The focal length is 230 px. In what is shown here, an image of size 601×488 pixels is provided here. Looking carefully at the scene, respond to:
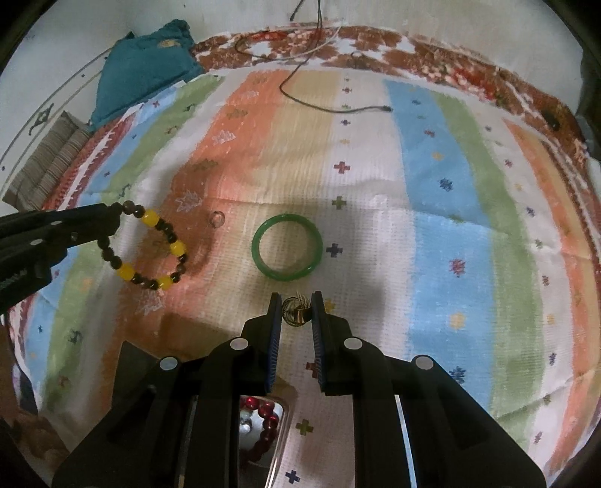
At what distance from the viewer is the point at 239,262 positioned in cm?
23.2

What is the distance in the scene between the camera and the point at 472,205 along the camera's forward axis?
0.238 metres

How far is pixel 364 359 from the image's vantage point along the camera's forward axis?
69mm

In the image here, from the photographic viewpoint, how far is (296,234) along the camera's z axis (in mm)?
242

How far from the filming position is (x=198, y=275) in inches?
8.88

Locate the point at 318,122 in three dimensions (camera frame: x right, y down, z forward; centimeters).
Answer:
(3.0, -19.5, 32.7)

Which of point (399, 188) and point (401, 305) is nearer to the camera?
point (401, 305)

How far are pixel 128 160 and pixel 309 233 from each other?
39.4 centimetres

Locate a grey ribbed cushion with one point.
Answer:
(49, 169)

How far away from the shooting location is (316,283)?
0.216m

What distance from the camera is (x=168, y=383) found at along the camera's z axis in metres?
0.054

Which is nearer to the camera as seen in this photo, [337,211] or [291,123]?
[337,211]

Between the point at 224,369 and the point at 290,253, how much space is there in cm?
17.2

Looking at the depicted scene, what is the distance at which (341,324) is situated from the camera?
94 mm

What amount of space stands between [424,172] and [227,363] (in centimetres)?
30.7

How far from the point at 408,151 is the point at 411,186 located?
72 millimetres

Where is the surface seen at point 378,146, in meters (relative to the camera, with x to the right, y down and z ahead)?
(0.110, -0.140, 0.292)

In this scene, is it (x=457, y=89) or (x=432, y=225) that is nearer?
(x=432, y=225)
